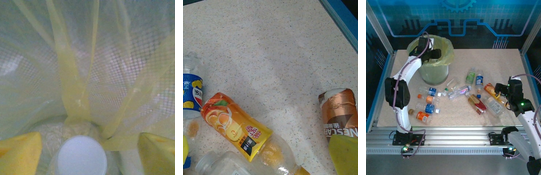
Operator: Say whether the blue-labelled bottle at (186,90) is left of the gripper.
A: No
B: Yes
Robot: B
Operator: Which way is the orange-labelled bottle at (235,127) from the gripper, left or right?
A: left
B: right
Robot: A
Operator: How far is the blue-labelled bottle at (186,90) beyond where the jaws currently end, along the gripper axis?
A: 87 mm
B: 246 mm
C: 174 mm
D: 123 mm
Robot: C
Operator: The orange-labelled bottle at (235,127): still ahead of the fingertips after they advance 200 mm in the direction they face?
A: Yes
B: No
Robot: B
